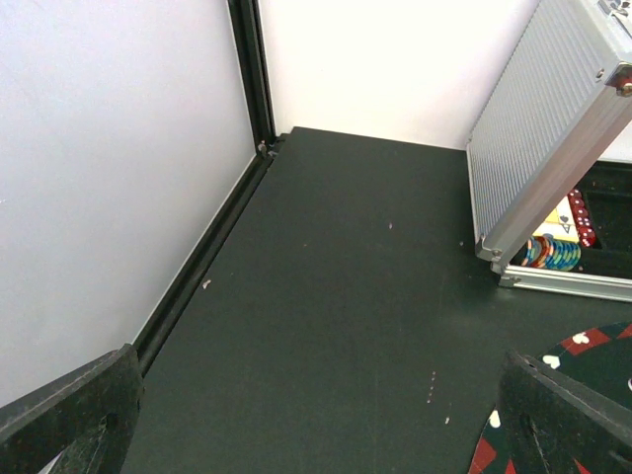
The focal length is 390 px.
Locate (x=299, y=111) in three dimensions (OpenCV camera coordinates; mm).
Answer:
(-28, -202, 606)

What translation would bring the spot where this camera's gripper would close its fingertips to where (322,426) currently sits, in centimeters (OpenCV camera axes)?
(0.3, 12.5, 23.1)

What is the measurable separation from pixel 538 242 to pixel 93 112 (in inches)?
17.39

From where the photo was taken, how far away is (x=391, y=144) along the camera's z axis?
58.8cm

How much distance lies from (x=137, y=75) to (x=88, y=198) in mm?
128

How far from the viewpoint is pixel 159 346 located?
0.407 metres

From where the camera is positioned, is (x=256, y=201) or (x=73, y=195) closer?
(x=73, y=195)

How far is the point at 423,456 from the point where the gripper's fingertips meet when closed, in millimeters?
269

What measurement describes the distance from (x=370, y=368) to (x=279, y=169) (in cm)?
31.4

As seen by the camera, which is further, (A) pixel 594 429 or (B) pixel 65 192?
(B) pixel 65 192

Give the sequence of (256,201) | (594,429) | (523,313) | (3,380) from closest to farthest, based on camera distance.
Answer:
(594,429)
(3,380)
(523,313)
(256,201)

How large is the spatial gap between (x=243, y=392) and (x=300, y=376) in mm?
53

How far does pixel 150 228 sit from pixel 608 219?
0.534 metres

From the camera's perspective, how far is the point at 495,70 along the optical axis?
0.473m

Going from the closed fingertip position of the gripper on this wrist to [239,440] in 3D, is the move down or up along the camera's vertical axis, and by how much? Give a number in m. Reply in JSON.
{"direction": "down", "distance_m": 0.135}

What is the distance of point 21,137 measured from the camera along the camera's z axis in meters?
0.275

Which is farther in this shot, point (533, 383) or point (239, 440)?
point (239, 440)

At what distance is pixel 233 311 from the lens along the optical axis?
15.92 inches

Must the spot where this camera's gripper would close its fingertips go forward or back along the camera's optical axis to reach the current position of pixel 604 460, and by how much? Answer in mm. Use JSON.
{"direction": "back", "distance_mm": 35}

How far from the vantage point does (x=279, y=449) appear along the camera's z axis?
316 millimetres

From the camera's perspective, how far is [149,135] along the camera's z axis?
1.317ft

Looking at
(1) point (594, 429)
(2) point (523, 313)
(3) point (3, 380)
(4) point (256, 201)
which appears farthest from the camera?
(4) point (256, 201)

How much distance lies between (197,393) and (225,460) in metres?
0.064

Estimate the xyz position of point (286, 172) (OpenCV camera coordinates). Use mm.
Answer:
(-44, -96, 553)

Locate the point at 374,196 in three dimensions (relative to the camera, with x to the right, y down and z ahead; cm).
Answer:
(7.5, -5.8, 51.3)

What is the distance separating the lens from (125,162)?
0.377m

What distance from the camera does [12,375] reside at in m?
0.304
